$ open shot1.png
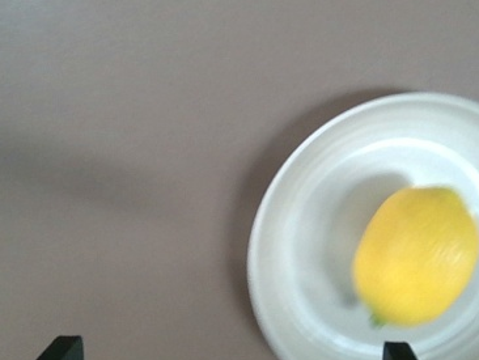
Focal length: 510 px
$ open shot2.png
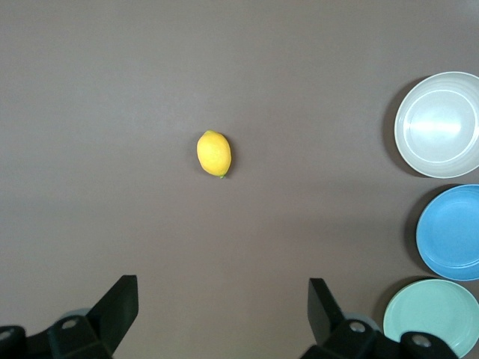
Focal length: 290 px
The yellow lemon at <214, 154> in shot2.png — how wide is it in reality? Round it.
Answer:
~3 in
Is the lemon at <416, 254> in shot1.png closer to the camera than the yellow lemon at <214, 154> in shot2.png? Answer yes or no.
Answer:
yes
